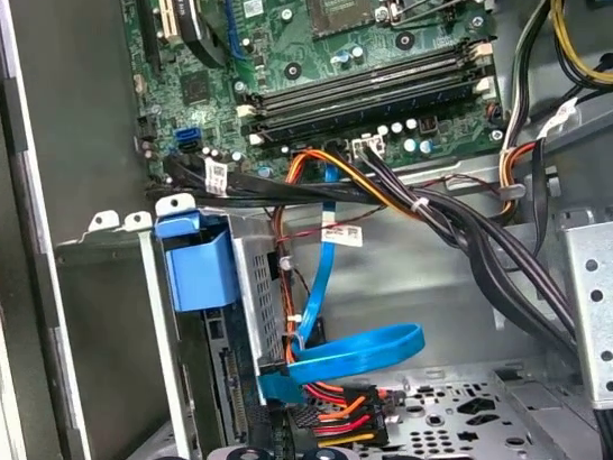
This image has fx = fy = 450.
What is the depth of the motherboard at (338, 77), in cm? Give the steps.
Actual span ≈ 24.4 cm
Edge pixels: (133, 81), (494, 74)
Span in the image = sqrt((494 - 133)^2 + (81 - 74)^2) = 361 px
Distance = focal length * actual span / span in the image = 450 * 24.4 / 361 = 30.4 cm
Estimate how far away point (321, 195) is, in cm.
25.7
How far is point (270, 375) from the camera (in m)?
0.140
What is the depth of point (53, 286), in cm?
18.9
